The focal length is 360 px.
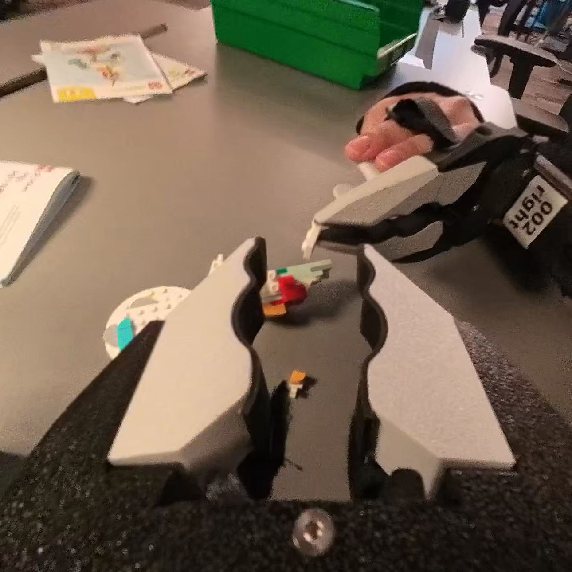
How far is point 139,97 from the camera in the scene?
43.2 cm

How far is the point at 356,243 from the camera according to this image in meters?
0.179

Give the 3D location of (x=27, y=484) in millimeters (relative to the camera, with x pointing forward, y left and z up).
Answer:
(62, 42, -32)

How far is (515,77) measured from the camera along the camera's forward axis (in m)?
1.048

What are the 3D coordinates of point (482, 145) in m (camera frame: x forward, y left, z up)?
(0.173, -0.100, 0.072)

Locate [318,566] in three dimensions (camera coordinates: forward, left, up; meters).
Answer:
(0.046, -0.005, -0.036)

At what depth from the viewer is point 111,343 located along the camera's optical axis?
0.216 m

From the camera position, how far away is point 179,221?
30.0 centimetres

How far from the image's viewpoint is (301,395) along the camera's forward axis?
0.691ft

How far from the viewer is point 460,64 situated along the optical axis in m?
0.902

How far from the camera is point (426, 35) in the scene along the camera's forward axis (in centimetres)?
106.5

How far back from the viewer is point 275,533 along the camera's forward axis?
1.96 inches
